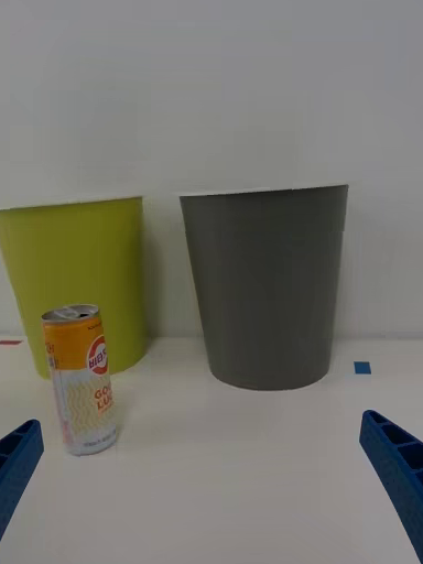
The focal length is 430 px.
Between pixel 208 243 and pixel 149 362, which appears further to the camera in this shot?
pixel 149 362

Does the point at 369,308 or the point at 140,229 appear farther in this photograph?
the point at 369,308

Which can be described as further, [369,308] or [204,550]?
[369,308]

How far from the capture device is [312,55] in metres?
0.565

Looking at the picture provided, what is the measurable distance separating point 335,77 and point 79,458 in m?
0.540

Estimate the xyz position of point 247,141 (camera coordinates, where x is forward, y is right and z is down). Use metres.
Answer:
(0.610, 0.049, -0.194)

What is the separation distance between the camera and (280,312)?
1.549 ft

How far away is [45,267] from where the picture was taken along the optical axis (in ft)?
1.677

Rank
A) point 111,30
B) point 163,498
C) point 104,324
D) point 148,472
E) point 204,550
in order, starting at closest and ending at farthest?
point 204,550 → point 163,498 → point 148,472 → point 104,324 → point 111,30

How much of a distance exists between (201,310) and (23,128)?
404 millimetres

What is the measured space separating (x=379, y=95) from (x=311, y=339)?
1.072 feet

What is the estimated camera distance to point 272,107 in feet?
1.938

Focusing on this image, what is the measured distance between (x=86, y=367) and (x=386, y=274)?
17.45 inches

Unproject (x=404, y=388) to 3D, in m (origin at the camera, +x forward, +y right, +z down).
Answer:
(0.485, 0.218, 0.120)

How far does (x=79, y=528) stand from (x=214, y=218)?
1.000 feet

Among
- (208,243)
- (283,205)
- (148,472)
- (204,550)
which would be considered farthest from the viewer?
(208,243)

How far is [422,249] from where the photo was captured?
0.602 meters

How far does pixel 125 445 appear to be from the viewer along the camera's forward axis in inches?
15.97

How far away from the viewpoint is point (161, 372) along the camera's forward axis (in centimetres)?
57.0

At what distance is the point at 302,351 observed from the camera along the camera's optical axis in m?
0.492

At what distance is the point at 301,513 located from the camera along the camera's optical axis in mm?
309

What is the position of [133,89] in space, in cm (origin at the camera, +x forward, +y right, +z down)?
(61.6, -10.9, -27.0)

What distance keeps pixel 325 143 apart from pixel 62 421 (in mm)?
473
